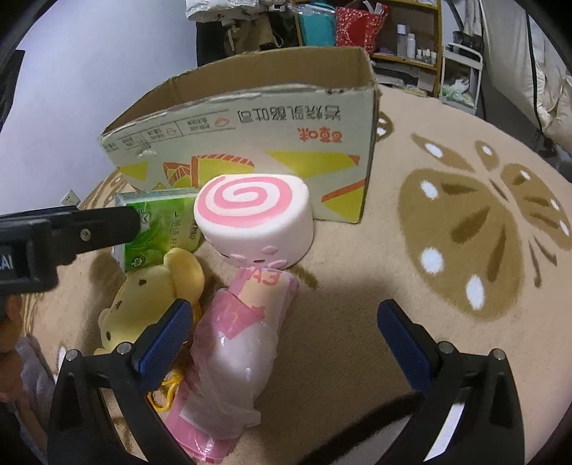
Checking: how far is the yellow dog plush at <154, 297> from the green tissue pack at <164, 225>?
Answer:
5.1 cm
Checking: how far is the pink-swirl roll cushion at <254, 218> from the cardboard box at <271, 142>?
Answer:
4.7 cm
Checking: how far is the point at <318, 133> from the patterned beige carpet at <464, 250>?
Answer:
15.1 cm
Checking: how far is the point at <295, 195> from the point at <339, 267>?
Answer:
6.2 cm
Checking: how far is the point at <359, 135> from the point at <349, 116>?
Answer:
1.3 cm
